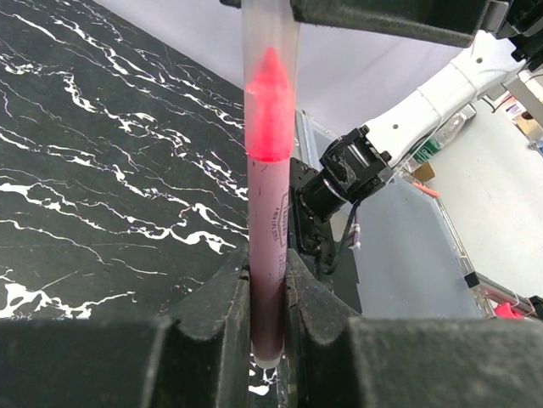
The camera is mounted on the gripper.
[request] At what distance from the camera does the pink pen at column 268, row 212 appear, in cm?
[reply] about 9.7 centimeters
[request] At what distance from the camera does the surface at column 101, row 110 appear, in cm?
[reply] about 43.8 centimeters
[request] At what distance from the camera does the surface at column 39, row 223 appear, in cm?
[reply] about 31.2 centimeters
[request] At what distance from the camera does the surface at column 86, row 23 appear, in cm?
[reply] about 52.3 centimeters
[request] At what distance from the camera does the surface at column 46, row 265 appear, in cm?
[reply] about 29.5 centimeters
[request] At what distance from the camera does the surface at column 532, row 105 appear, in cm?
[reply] about 74.9 centimeters
